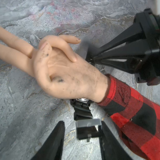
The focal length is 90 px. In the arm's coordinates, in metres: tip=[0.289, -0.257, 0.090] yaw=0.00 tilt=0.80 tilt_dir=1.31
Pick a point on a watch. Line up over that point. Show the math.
Watch: pixel (82, 105)
Going straight down, the gripper lands at: (81, 126)
Error right in the image ≈ 0.011 m
Error up in the image ≈ 0.020 m
Image right, in the arm's axes = (cos(yaw), sin(yaw)) = (cos(0.00), sin(0.00)) = (1.000, 0.000)
Image up, in the arm's axes = (-sin(yaw), cos(yaw)) = (0.000, 1.000)
Move = error right * image right + error up * image up = 0.011 * (1.000, 0.000) + 0.020 * (0.000, 1.000) = (0.011, 0.020) m
Target = tip + move = (0.289, -0.257) + (0.011, 0.020) = (0.300, -0.237) m
Length of the move = sqrt(0.011^2 + 0.020^2) = 0.023 m
Lined up to begin with (within 0.02 m)? 0.023 >= 0.02, so no
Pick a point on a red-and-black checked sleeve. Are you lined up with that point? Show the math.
Red-and-black checked sleeve: pixel (142, 110)
Going straight down, the gripper lands at: (81, 126)
Error right in the image ≈ 0.114 m
Error up in the image ≈ 0.012 m
Image right, in the arm's axes = (cos(yaw), sin(yaw)) = (cos(0.00), sin(0.00)) = (1.000, 0.000)
Image up, in the arm's axes = (-sin(yaw), cos(yaw)) = (0.000, 1.000)
Move = error right * image right + error up * image up = 0.114 * (1.000, 0.000) + 0.012 * (0.000, 1.000) = (0.114, 0.012) m
Target = tip + move = (0.289, -0.257) + (0.114, 0.012) = (0.403, -0.245) m
Length of the move = sqrt(0.114^2 + 0.012^2) = 0.115 m
Lined up (within 0.02 m)? 0.115 >= 0.02, so no
